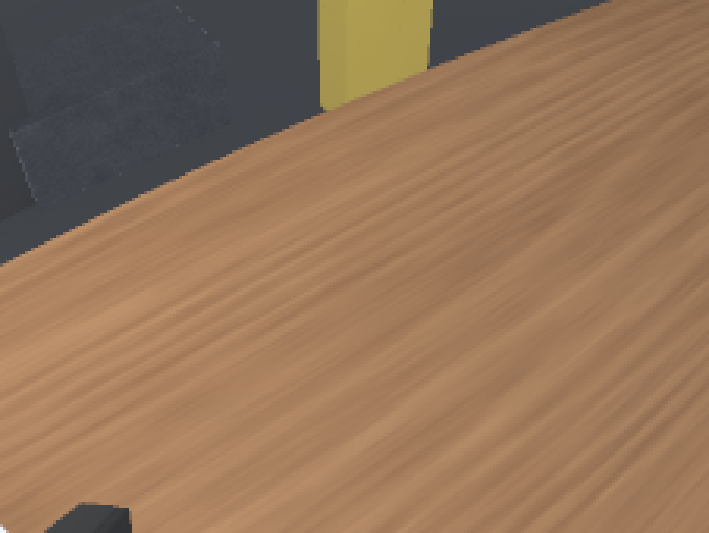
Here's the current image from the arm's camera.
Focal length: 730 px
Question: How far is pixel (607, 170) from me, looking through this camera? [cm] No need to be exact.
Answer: 27 centimeters

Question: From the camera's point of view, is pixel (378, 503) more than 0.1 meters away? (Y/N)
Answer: Y

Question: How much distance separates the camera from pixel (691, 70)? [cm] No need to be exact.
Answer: 32 centimeters

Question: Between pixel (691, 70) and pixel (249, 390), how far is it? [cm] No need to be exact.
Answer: 26 centimeters

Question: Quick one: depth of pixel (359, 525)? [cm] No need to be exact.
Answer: 18 centimeters

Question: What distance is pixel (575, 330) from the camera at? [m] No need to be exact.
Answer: 0.22 meters

